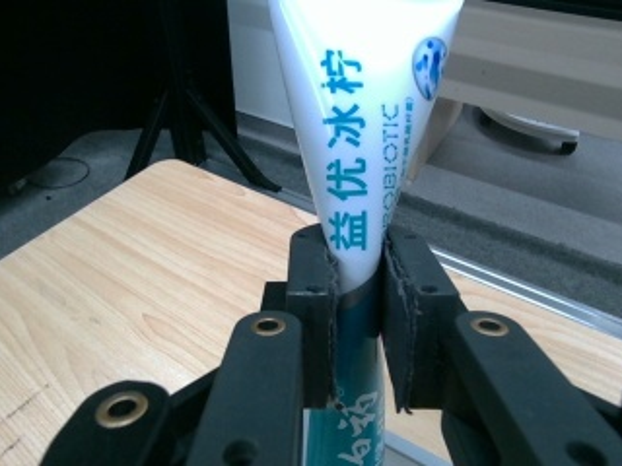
Camera-wise, the spot at (57, 346) or the white tube at (362, 125), which is closer?
A. the white tube at (362, 125) B. the spot at (57, 346)
A. the white tube at (362, 125)
Please identify which of the spot at (383, 183) and the spot at (523, 191) is nearest the camera.
A. the spot at (523, 191) B. the spot at (383, 183)
B. the spot at (383, 183)
Compare the depth of the spot at (28, 142) and the spot at (533, 20); which is closer to the camera?
A. the spot at (28, 142) B. the spot at (533, 20)
B. the spot at (533, 20)
For this photo, is the spot at (607, 371) or the spot at (59, 290) closer to the camera?
A. the spot at (59, 290) B. the spot at (607, 371)
B. the spot at (607, 371)
